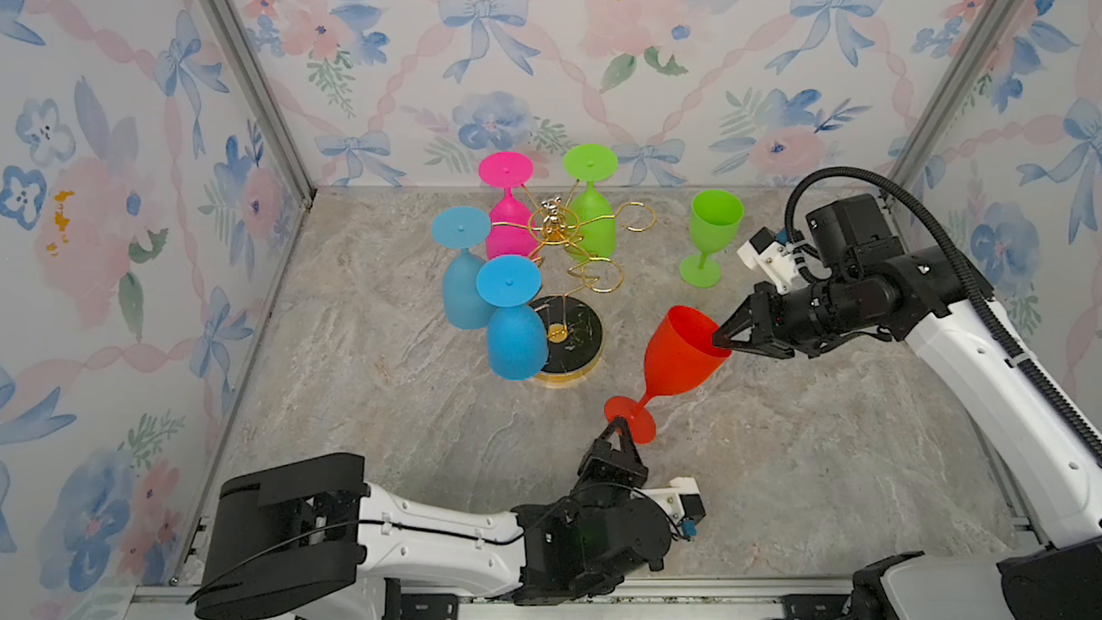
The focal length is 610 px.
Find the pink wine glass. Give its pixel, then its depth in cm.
(512, 229), 77.5 cm
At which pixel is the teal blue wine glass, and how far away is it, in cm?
(463, 229), 77.3 cm
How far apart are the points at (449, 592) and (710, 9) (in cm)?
88.7
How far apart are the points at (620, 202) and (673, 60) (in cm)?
29.9
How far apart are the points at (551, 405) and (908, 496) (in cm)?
52.1
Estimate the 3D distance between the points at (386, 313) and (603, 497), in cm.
54.2
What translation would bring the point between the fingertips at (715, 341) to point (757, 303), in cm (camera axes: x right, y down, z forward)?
3.2, -5.0, -5.7
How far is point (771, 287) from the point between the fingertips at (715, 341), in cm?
10.7
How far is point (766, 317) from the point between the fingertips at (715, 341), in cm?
10.8
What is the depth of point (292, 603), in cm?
42.1
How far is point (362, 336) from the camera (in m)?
1.03
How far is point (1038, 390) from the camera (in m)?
0.46
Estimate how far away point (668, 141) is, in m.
1.19
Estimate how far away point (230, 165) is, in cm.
101.6
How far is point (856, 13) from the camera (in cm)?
98.3
